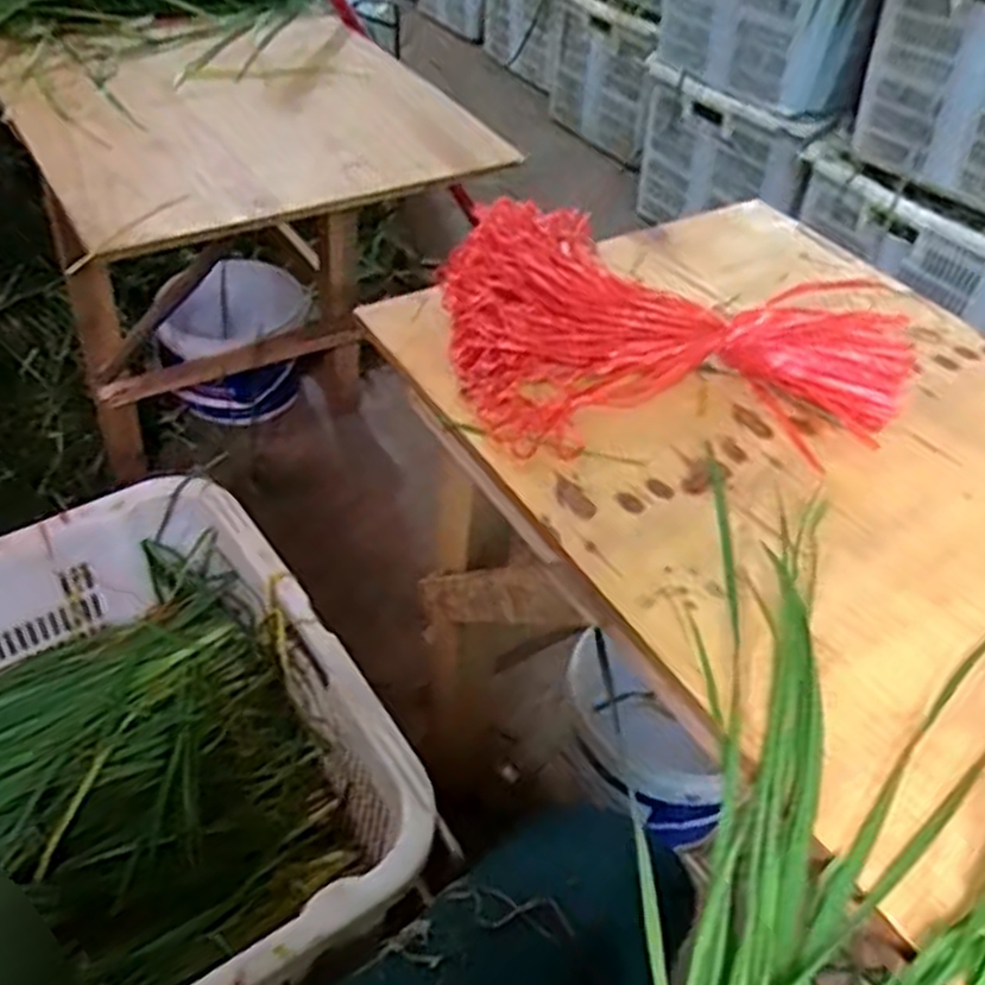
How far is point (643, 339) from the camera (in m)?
0.635
